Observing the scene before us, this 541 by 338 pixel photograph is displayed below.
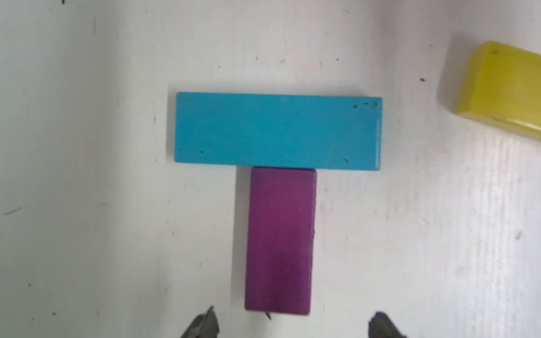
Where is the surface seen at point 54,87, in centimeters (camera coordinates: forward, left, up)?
(16.5, 10.8, 3.9)

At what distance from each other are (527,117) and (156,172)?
0.546ft

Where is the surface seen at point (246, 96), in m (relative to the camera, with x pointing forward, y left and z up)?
(0.135, 0.010, 0.029)

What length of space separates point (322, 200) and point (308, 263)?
0.027 meters

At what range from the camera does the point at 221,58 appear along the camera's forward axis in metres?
0.150

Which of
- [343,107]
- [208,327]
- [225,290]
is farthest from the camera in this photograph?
[225,290]

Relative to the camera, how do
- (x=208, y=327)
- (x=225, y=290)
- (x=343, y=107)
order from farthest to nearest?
(x=225, y=290)
(x=343, y=107)
(x=208, y=327)

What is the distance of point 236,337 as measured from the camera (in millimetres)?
158

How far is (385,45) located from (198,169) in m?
0.104

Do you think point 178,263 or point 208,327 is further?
point 178,263

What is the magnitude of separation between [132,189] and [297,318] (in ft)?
0.327

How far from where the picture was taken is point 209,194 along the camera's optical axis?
15.6 centimetres

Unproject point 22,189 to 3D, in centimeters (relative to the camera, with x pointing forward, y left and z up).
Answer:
(17.1, 12.6, -0.9)

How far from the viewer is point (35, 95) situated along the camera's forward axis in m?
0.167

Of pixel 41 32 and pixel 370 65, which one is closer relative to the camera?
pixel 370 65

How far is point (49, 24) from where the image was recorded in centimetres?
16.3

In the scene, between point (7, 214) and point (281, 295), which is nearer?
point (281, 295)

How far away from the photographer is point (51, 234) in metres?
0.170

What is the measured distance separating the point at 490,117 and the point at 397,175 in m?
0.044

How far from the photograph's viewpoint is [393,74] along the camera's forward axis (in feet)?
0.455

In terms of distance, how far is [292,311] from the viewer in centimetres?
13.9

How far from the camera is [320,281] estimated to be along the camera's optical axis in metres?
0.150

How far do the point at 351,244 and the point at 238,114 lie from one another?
0.252 ft
